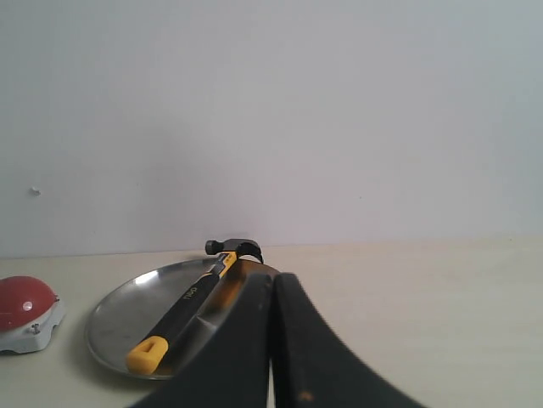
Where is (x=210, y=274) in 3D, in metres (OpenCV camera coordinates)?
(-0.082, 0.120, 0.575)

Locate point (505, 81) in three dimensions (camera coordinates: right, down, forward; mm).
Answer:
(333, -150, 599)

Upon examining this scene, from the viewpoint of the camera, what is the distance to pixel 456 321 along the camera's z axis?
495 millimetres

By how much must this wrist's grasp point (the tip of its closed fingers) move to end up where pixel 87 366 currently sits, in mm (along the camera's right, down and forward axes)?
(-205, 166, 350)

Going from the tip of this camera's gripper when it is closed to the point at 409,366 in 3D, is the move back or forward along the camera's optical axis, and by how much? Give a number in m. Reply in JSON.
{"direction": "forward", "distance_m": 0.312}

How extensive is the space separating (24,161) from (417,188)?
2.103 ft

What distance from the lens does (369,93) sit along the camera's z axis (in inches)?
24.28

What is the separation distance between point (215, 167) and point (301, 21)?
254 mm

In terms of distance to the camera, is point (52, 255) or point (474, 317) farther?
point (52, 255)

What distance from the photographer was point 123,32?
1.997 feet

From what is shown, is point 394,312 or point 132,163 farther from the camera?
point 132,163

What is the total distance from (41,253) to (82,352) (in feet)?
1.10

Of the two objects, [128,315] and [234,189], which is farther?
[234,189]

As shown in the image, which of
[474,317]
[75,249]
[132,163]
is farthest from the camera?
[75,249]

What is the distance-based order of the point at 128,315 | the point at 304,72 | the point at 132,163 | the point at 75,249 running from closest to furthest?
the point at 128,315 → the point at 304,72 → the point at 132,163 → the point at 75,249

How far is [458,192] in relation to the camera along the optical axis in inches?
26.17

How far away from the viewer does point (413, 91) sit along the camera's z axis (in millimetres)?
612

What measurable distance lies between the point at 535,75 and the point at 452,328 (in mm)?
375

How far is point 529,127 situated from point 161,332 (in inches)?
22.79

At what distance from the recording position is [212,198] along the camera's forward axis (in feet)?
2.29

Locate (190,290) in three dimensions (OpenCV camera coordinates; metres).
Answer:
(-0.102, 0.132, 0.538)

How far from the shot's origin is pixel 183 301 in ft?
1.69

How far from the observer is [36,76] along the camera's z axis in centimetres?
64.0

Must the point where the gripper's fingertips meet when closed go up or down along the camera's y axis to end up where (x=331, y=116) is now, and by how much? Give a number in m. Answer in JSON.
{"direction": "up", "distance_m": 0.140}

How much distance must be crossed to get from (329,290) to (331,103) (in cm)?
27.2

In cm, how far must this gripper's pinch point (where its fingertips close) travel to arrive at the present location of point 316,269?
53.2

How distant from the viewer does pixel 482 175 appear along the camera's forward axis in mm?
652
